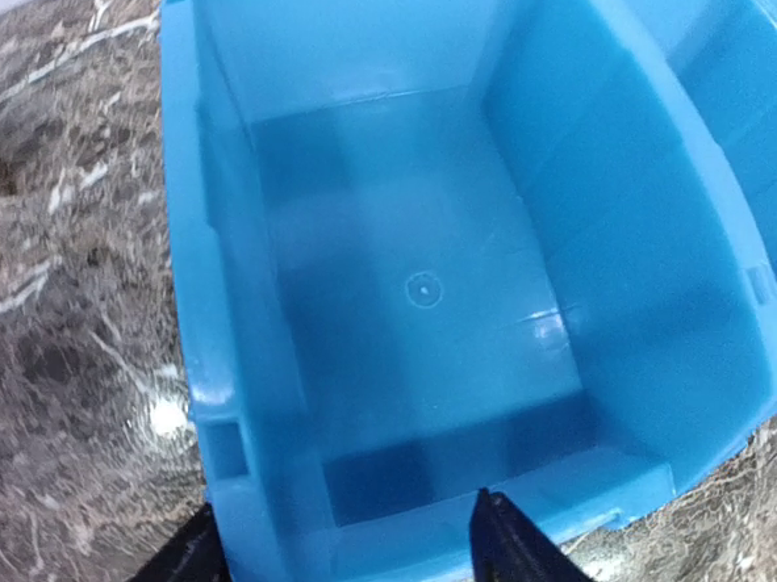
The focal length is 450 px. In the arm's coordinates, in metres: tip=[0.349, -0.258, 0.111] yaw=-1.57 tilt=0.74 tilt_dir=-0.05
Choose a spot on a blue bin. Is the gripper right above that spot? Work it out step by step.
Blue bin: pixel (471, 266)
Going straight down, the gripper lands at: (346, 478)
Gap right in the picture: about 0.060 m
Gap up in the picture: about 0.093 m
Picture right, in the arm's axes = (cos(yaw), sin(yaw)) = (cos(-1.57), sin(-1.57)) = (0.001, -1.000)
Picture up, in the arm's axes = (-sin(yaw), cos(yaw)) = (1.000, 0.001)
Move = gap right * picture right + gap up * picture up = 0.060 * (0.001, -1.000) + 0.093 * (1.000, 0.001) = (0.093, -0.060) m
Target = tip + move = (0.349, -0.258) + (0.093, -0.060) = (0.442, -0.318) m
Distance to move = sqrt(0.093^2 + (-0.060)^2) = 0.111 m
Lined up (within 0.02 m)? 0.111 >= 0.02, so no
